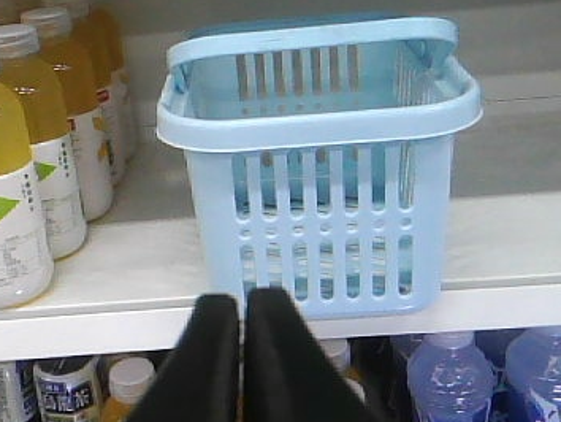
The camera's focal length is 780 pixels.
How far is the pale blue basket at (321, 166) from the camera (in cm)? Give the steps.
Physical size ≈ 15.8 cm
Opposite edges: (187, 166), (449, 166)
Size in the image = 449 - 187 = 262 px
Distance from the camera = focal length × physical size / size in the image = 780 × 15.8 / 262 = 47.0 cm
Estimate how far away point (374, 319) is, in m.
0.54
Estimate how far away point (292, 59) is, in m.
0.70
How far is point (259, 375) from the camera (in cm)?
9.4
